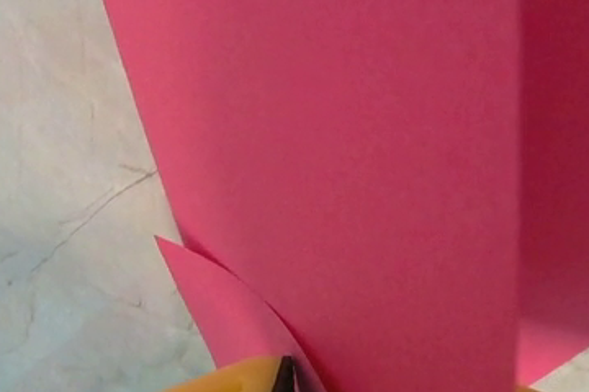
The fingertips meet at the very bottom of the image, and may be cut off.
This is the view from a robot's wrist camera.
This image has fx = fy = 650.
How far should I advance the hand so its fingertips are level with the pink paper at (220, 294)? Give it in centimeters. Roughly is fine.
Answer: 3 centimeters
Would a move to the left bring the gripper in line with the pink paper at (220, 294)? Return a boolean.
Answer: true
